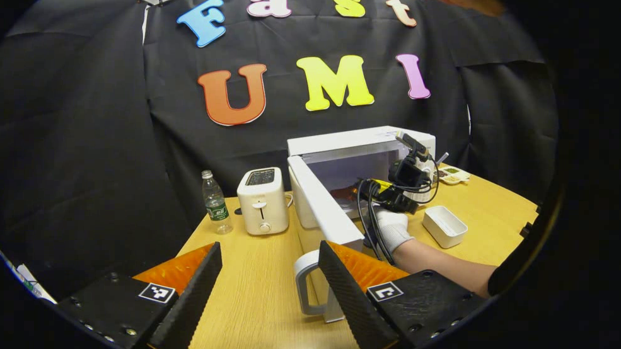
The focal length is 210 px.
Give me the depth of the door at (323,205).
0.213 metres
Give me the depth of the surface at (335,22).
0.728 metres
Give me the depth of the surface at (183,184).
0.766 metres
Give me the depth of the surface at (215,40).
0.634 metres
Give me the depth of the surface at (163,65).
0.579 metres
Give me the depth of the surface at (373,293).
0.077 metres
